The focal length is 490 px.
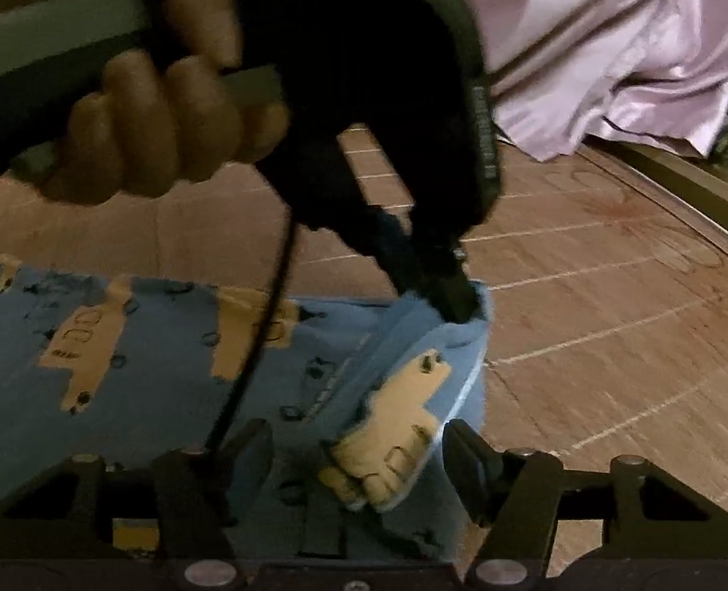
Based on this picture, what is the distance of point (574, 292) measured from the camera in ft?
0.993

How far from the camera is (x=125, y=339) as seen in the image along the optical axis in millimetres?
224

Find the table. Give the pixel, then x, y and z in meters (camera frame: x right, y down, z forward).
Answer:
[649, 318], at (0.186, 0.013, 0.286)

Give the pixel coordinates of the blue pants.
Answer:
[85,357]

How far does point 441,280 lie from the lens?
192 millimetres

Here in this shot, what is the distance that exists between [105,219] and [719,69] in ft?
2.467

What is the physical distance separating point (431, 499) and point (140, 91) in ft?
0.506

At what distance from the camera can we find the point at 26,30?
0.273ft

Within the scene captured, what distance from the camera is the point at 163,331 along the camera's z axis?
0.756 ft

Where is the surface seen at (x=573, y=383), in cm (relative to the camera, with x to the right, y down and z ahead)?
(10.6, 4.4, 23.2)

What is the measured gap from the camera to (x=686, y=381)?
23.7cm

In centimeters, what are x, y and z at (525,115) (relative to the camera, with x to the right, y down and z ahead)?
(18.9, -21.2, 53.7)

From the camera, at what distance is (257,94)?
13.1 cm

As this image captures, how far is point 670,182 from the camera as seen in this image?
50.1 cm

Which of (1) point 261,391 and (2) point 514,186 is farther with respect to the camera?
(2) point 514,186

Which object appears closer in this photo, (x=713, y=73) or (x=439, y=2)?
(x=439, y=2)

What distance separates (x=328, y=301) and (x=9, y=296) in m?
0.196

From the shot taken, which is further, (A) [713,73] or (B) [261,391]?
(A) [713,73]

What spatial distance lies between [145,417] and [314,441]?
0.073 metres
